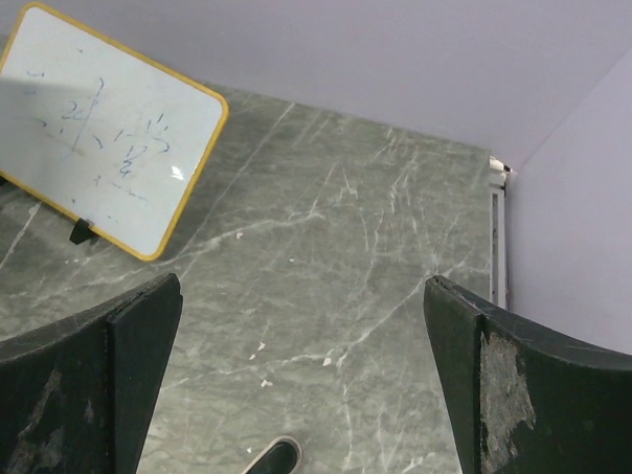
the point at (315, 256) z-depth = 538 mm.
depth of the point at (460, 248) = 570 mm.
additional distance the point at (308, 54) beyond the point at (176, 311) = 438 mm.
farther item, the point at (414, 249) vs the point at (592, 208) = The point at (414, 249).
